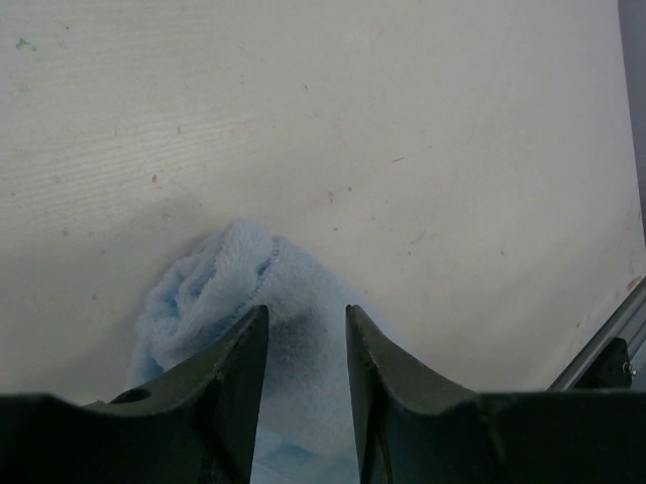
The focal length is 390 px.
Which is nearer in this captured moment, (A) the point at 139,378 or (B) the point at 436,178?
(A) the point at 139,378

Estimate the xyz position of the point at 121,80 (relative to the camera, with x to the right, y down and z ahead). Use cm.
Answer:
(-9.5, -7.5, 17.7)

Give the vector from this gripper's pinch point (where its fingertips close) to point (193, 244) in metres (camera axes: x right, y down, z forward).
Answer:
(-0.060, -0.025, 0.049)

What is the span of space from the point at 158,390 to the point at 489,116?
1.086 feet

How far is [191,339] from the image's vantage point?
0.134m

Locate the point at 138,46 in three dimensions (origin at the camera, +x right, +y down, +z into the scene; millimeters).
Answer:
(-88, -92, 180)

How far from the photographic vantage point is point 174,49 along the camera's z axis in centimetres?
18.9

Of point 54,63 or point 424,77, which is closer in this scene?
point 54,63

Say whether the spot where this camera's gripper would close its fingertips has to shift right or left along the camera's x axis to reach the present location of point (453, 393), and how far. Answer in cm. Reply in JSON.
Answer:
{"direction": "right", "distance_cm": 3.0}

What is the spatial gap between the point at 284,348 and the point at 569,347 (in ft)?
1.279

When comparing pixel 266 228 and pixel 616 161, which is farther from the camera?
pixel 616 161

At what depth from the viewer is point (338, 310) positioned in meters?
0.158

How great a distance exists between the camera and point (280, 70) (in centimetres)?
22.0

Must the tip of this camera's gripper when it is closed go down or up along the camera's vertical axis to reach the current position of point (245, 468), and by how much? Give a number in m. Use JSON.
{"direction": "down", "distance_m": 0.032}

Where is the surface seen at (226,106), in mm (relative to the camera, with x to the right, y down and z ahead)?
(-54, -72, 204)

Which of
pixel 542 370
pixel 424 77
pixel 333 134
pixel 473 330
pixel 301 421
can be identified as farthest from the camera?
pixel 542 370

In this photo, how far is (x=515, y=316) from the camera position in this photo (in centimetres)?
36.0

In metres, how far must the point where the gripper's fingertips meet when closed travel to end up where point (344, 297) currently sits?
0.019

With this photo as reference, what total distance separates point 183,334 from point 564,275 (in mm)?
403

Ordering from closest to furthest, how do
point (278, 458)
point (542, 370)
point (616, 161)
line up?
point (278, 458) → point (542, 370) → point (616, 161)

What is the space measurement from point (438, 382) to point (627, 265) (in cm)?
55.1

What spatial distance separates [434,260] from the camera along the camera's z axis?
0.296 metres

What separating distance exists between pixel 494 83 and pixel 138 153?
0.287m

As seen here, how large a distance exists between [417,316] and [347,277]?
71 mm

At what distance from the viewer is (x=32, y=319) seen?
6.38 inches

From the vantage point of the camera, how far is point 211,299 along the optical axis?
0.440 feet

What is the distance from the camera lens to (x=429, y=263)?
0.293 meters
